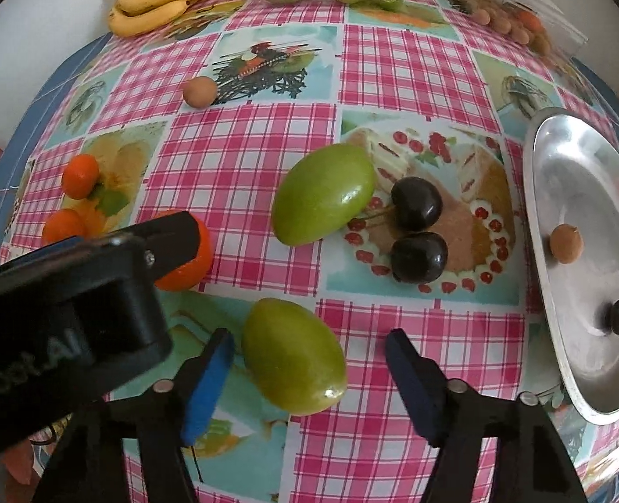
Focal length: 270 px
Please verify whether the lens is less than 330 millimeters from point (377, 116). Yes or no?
yes
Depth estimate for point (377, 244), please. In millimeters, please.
133 millimeters.
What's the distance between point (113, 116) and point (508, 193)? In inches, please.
13.0 inches
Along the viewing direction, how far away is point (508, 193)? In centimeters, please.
Estimated at 13.4 centimeters.
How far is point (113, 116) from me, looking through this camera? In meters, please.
Somewhere near 0.185 meters.
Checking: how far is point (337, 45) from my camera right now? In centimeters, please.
Estimated at 17.8 centimeters.
